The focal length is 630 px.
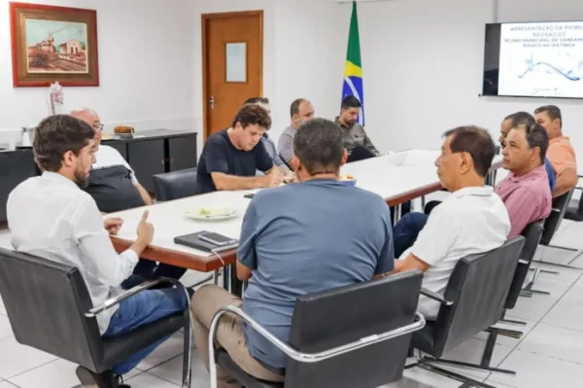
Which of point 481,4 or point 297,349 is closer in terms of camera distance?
point 297,349

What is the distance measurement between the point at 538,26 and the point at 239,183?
15.2ft

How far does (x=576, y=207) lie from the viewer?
473 centimetres

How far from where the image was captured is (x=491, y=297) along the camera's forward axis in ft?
8.03

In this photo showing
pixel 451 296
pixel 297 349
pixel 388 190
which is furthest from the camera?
pixel 388 190

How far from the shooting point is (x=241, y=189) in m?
3.53

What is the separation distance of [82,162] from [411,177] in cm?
238

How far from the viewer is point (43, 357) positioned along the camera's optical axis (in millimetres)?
3029

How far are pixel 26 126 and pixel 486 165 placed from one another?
16.0 feet

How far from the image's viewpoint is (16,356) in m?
3.05

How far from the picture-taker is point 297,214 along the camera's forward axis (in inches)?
73.4

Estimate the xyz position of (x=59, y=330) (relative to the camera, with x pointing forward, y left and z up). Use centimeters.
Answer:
(209, 77, -45)

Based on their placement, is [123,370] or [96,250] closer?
[96,250]

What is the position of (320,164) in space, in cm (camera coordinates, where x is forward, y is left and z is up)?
(199, -9, 9)

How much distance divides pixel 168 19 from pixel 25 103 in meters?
2.14

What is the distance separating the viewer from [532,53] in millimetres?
6828

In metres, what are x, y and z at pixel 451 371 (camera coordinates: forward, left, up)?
(2.88, -0.73, -0.81)

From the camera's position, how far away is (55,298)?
2.02 m

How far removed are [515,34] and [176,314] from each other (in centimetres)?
575

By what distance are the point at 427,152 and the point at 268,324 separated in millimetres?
3860

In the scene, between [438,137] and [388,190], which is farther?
[438,137]

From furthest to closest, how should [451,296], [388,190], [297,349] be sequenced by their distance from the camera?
[388,190] > [451,296] > [297,349]

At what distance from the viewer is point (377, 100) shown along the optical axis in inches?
316
